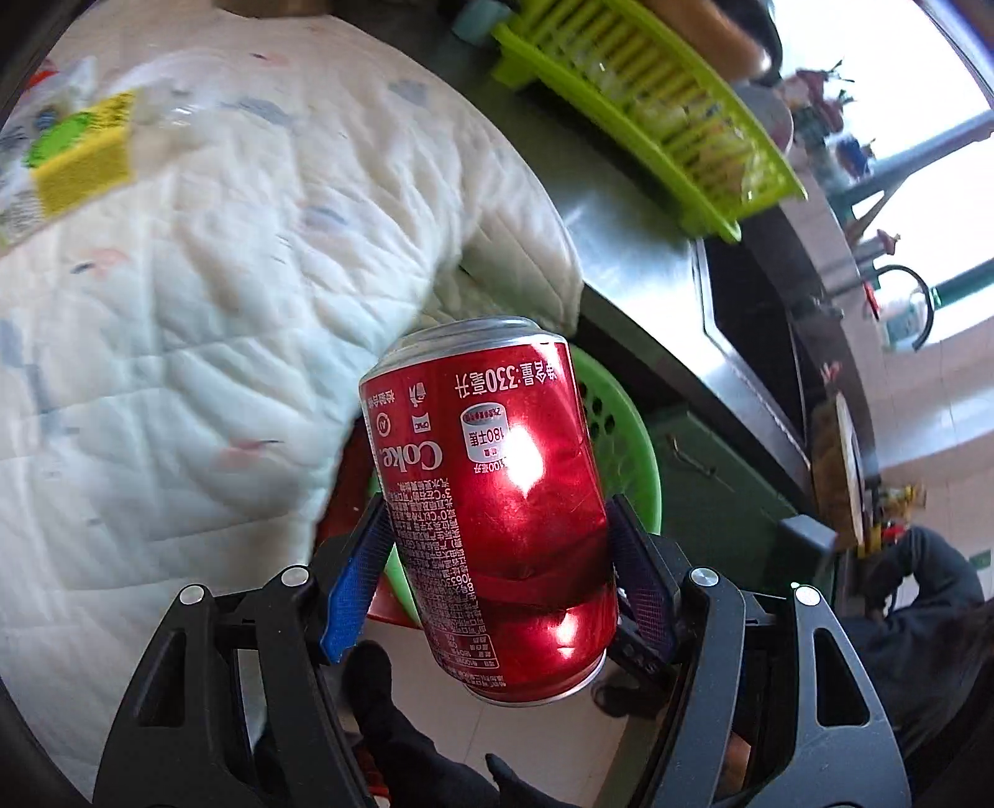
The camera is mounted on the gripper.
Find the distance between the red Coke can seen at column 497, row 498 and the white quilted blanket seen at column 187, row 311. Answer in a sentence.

It's about 152 millimetres.

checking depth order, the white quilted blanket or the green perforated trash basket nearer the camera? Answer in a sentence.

The white quilted blanket is closest.

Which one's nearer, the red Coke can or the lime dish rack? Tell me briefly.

Closer: the red Coke can

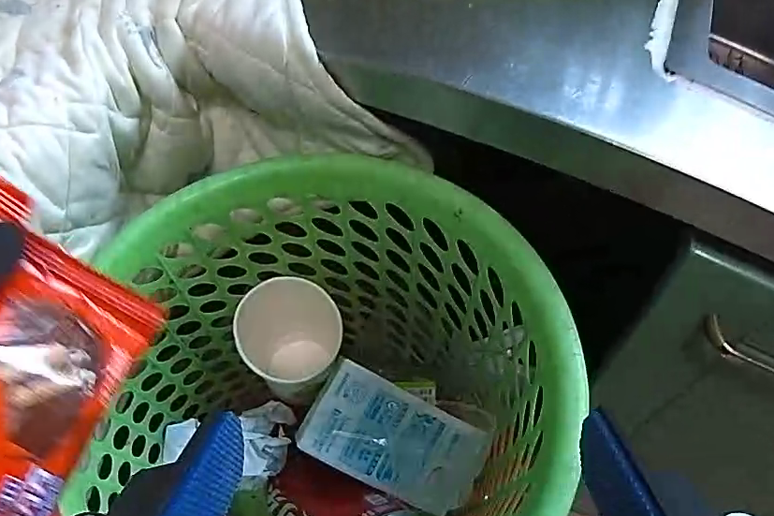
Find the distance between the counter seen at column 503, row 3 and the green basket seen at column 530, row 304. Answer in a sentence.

It's about 173 millimetres.

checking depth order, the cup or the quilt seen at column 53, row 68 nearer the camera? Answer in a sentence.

The quilt is closest.

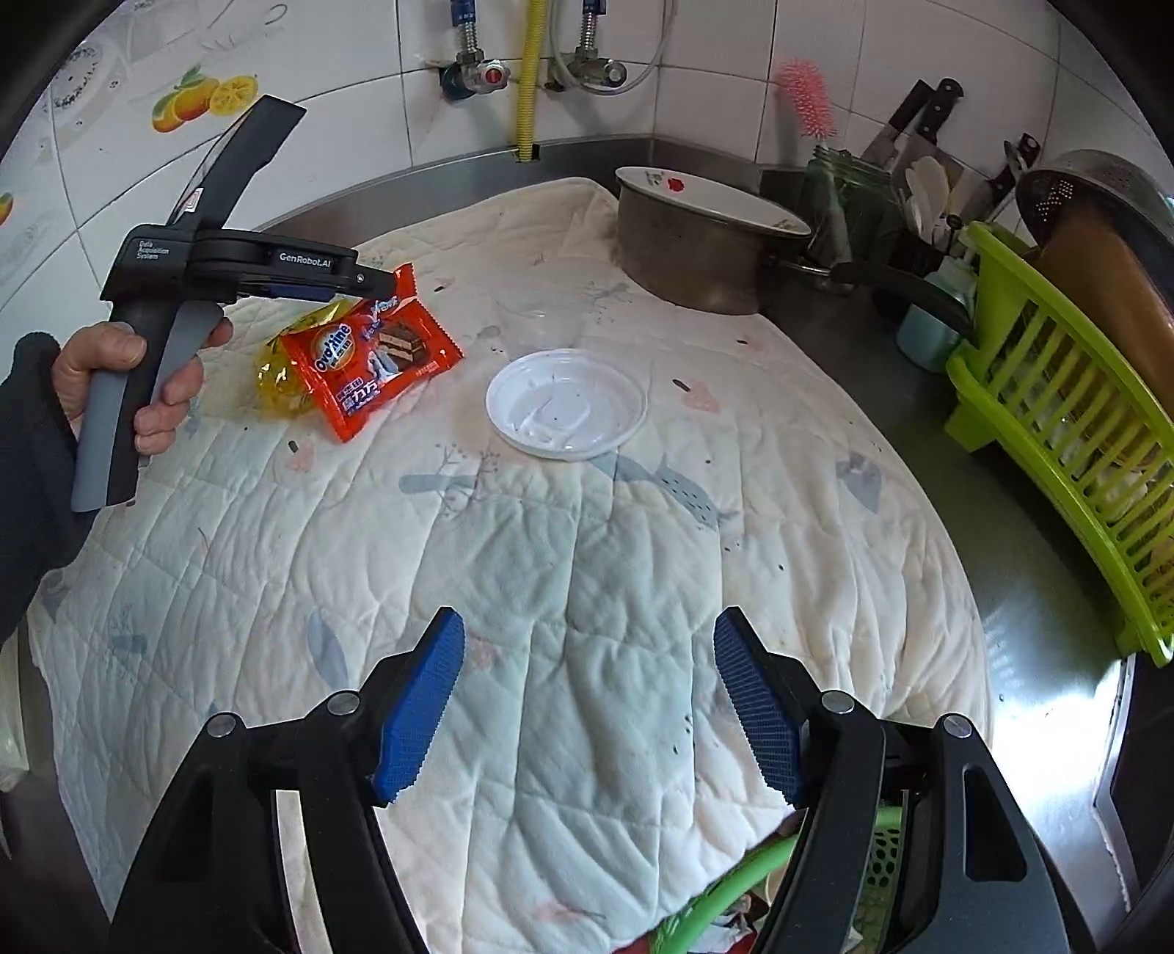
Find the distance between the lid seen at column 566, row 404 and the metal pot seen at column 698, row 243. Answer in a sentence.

It's about 178 millimetres.

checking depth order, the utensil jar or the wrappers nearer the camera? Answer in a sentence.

The wrappers are closest.

